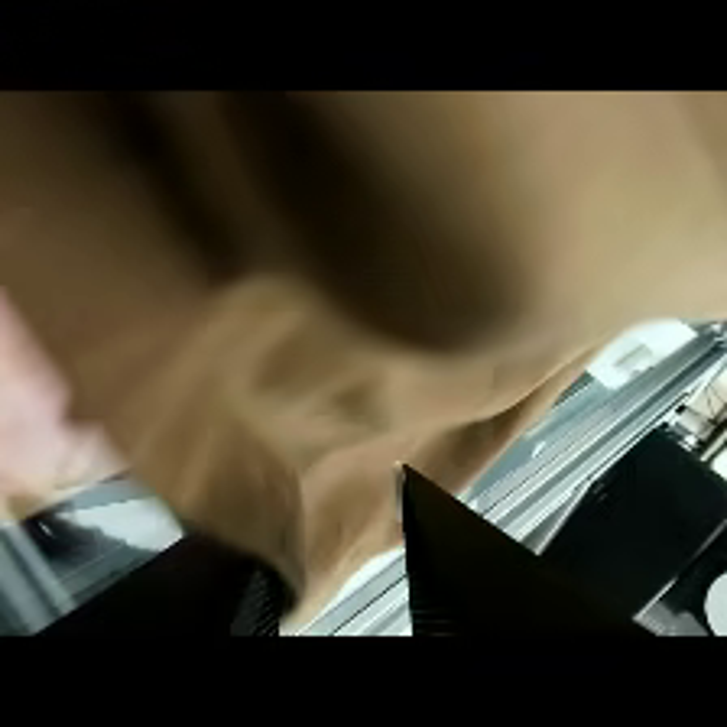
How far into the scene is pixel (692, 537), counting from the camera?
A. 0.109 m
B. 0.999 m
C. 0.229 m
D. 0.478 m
D
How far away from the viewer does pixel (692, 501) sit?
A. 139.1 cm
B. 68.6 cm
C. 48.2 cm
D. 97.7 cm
C
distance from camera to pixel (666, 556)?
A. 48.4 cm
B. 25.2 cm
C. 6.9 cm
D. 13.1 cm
A
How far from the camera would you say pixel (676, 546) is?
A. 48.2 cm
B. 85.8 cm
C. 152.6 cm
A
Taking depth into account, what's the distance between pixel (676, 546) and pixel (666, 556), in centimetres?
0.9 cm.
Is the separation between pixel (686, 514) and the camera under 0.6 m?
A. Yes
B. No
A
